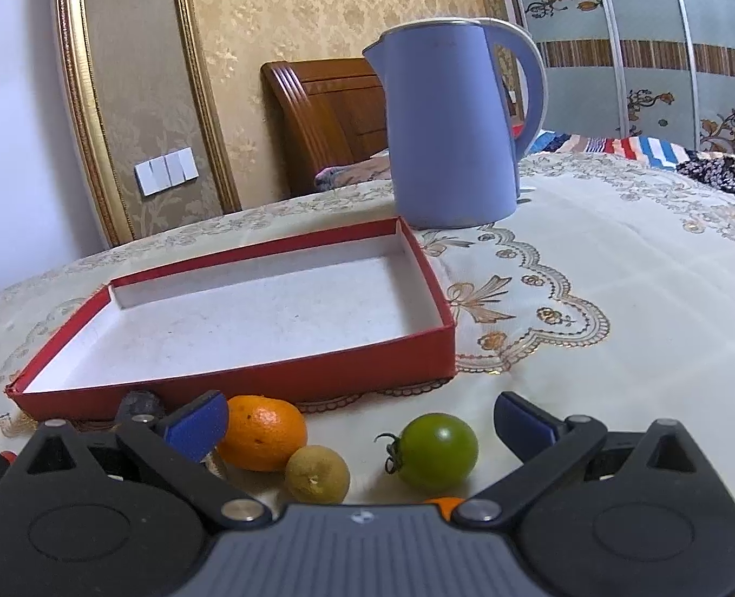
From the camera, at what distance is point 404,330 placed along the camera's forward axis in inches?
10.32

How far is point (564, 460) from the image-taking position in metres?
0.07

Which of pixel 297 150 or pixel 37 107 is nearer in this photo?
pixel 37 107

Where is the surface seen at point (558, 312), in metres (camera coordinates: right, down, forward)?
(0.127, 0.009, 0.248)

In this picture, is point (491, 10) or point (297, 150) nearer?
point (297, 150)

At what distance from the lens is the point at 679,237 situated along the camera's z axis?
309 millimetres

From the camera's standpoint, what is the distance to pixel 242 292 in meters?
0.36

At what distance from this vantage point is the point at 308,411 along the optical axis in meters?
0.21

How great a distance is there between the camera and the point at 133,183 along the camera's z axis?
0.88 m

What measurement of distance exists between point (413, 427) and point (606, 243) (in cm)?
28.7

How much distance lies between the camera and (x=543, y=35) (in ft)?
8.85

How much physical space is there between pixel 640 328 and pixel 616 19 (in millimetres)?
3516

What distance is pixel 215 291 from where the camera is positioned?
368 mm

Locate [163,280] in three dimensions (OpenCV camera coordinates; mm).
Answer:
(-206, -18, 371)

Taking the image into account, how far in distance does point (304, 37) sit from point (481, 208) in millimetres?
1237

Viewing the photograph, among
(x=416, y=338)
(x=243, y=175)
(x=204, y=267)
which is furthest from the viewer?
(x=243, y=175)

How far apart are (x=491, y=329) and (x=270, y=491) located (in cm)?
16.1

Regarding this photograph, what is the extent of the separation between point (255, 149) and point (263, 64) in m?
0.30

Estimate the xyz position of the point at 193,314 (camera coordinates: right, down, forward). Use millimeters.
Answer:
(-154, 14, 336)

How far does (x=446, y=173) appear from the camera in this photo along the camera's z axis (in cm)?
40.5

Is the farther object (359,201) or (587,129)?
(587,129)

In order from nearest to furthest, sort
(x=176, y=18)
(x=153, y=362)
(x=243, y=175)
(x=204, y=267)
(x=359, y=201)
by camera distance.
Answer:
1. (x=153, y=362)
2. (x=204, y=267)
3. (x=359, y=201)
4. (x=176, y=18)
5. (x=243, y=175)

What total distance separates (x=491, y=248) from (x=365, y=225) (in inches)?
4.63
